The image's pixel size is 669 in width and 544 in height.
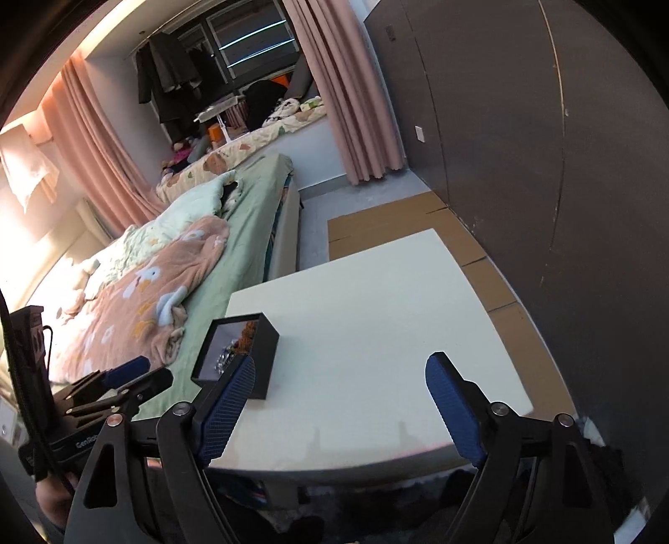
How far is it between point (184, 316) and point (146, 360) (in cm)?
35.9

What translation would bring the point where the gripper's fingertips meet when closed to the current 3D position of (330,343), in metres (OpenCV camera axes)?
(-0.013, 0.043, 0.234)

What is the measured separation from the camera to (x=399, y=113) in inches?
53.43

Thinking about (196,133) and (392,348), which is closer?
(392,348)

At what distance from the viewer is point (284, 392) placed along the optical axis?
1.074ft

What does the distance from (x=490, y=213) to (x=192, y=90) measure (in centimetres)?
267.6

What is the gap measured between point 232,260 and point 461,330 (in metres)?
0.593

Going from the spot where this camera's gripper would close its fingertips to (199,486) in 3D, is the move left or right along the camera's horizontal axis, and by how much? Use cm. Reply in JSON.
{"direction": "left", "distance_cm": 3.5}

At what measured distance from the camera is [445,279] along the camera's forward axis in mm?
368

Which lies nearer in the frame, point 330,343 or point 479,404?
point 479,404

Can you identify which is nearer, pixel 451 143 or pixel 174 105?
pixel 451 143

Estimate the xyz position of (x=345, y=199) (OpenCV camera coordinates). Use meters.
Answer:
(0.045, -0.596, 1.682)

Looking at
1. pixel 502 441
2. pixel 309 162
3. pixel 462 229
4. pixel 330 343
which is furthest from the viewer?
pixel 309 162

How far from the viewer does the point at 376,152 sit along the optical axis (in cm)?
153.2

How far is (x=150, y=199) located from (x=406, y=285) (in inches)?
85.17

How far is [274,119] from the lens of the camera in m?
1.550

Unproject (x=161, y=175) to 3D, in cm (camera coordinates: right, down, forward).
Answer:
(-163.7, -103.9, 179.7)

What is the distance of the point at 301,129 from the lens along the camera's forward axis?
1.514 metres

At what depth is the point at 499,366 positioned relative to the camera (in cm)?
24.7

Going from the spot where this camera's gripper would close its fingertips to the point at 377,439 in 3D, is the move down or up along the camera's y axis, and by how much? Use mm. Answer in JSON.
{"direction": "down", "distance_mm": 129}

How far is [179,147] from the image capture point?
1.982 metres

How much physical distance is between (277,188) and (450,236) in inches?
33.88

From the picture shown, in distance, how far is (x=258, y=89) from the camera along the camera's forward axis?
1.549m

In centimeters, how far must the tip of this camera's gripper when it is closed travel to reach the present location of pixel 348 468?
19.5

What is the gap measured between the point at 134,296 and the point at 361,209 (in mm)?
1293

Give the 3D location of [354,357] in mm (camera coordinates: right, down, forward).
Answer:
(21, 93, 334)

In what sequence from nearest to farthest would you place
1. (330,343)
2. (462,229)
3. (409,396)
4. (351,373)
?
(409,396) < (351,373) < (330,343) < (462,229)
